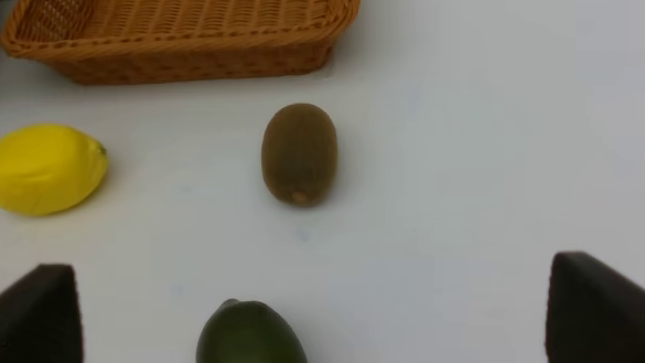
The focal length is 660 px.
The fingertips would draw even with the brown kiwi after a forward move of 30.3 cm.
